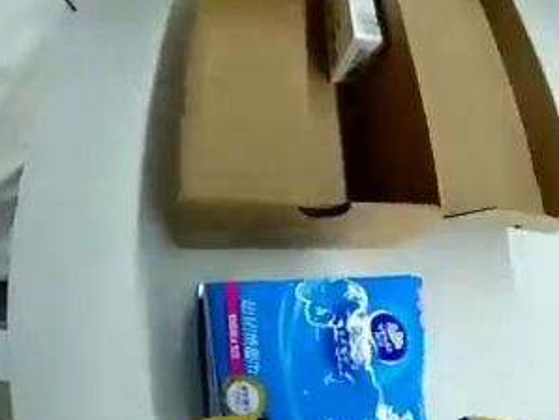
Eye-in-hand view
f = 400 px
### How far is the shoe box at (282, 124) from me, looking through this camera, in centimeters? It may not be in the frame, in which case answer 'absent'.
32.2 cm

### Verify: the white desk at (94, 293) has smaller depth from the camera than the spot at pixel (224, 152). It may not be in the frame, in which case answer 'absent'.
yes

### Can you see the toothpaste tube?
no

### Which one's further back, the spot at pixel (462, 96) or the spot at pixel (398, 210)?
the spot at pixel (462, 96)

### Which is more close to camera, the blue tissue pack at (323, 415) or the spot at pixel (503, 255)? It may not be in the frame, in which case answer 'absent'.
the blue tissue pack at (323, 415)

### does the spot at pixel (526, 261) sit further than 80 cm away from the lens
no

